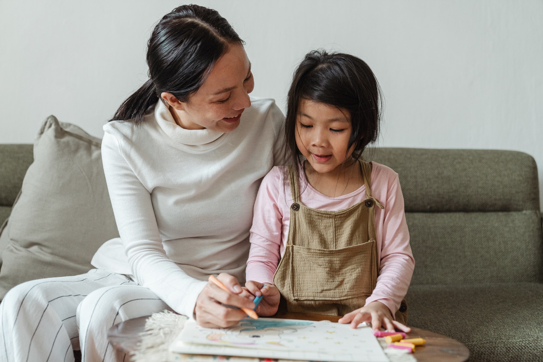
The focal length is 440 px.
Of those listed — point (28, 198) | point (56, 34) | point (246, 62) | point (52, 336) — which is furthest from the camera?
point (56, 34)

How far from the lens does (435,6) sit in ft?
5.79

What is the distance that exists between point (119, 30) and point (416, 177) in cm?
128

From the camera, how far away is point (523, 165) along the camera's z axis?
1659mm

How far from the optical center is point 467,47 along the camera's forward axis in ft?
5.85

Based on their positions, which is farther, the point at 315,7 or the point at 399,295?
the point at 315,7

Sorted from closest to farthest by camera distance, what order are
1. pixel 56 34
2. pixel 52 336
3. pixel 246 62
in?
pixel 52 336
pixel 246 62
pixel 56 34

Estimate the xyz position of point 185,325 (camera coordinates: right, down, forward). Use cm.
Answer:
(-15, 25, 77)

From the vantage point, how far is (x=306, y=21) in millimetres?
1747

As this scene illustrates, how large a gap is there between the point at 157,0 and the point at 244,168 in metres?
0.95

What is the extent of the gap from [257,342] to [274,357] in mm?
58

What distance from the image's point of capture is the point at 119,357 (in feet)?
2.67

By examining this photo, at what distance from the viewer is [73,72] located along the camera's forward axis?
175 centimetres

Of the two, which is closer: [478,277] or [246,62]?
[246,62]

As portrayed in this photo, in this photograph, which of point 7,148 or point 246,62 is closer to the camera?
point 246,62

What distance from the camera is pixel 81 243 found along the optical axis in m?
1.40

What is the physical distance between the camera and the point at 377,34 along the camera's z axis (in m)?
1.76

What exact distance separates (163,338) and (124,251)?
50cm

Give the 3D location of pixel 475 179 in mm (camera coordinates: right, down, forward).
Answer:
(764, -6, 1645)

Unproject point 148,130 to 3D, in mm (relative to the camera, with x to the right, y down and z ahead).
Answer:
(-311, -128, 1116)

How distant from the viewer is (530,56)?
180 cm

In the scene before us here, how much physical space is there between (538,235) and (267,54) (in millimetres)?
1229

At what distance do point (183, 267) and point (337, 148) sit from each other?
49 cm
